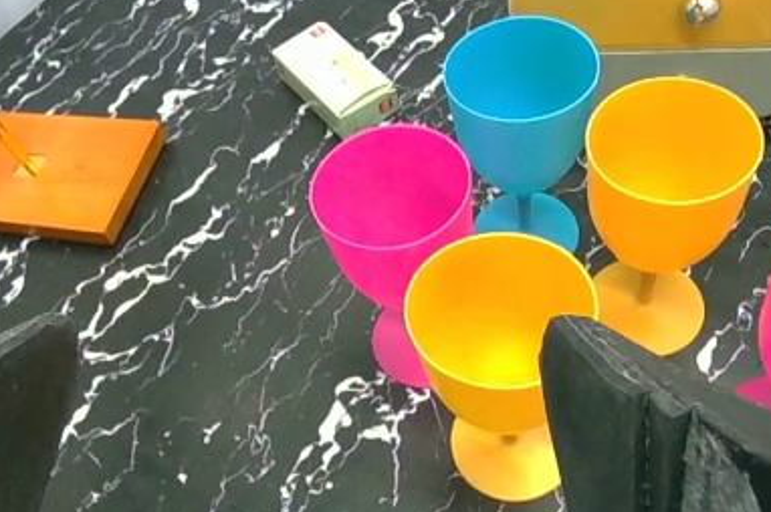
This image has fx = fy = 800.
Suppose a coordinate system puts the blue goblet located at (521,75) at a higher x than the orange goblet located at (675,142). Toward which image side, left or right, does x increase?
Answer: left
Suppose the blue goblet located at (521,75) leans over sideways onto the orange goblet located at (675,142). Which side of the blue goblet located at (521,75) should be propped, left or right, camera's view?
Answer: right
